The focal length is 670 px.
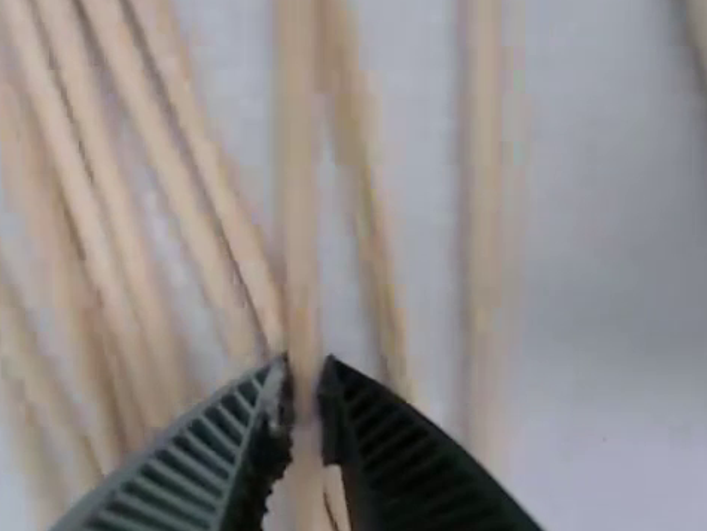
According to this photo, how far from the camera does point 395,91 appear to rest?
11.5cm

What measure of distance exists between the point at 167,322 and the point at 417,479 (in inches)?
2.55

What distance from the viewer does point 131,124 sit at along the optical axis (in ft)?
0.445

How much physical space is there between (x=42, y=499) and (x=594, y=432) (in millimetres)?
114

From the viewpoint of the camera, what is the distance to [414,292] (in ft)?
0.412

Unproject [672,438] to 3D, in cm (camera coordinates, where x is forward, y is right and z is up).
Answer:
(13.0, 6.1, -3.3)

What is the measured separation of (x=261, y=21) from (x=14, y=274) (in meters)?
0.077

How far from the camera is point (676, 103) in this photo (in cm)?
11.3

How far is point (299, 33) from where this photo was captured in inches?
4.47

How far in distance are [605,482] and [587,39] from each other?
83mm

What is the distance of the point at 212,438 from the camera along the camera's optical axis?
12.1cm

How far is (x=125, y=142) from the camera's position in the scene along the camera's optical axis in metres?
0.137

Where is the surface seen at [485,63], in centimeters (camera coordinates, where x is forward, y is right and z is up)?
(11.3, 2.2, 3.4)

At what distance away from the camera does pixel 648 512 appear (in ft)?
0.444

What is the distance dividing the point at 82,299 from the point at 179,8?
6.6 centimetres

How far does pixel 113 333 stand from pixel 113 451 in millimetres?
28

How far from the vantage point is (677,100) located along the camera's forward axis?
0.113 meters

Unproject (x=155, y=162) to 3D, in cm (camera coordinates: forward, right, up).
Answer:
(13.6, -4.0, 2.1)
